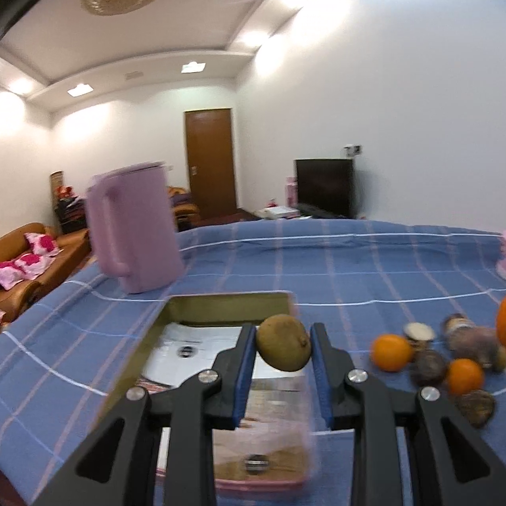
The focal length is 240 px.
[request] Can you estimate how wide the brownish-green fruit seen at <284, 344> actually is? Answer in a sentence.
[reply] The brownish-green fruit seen at <284, 344> has a width of 0.024 meters.
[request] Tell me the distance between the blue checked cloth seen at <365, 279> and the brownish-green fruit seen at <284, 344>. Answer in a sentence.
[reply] The direct distance between the blue checked cloth seen at <365, 279> and the brownish-green fruit seen at <284, 344> works out to 0.304 meters.
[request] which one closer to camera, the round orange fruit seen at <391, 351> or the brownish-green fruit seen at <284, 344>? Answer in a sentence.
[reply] Of the round orange fruit seen at <391, 351> and the brownish-green fruit seen at <284, 344>, the shallower in depth is the brownish-green fruit.
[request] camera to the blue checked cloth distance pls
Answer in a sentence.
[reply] In camera coordinates, the blue checked cloth has a depth of 0.375 meters.
